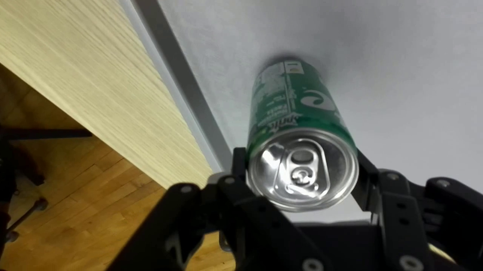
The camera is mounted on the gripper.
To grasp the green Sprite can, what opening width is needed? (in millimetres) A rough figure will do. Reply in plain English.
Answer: Side to side, the width of the green Sprite can is about 51 mm.
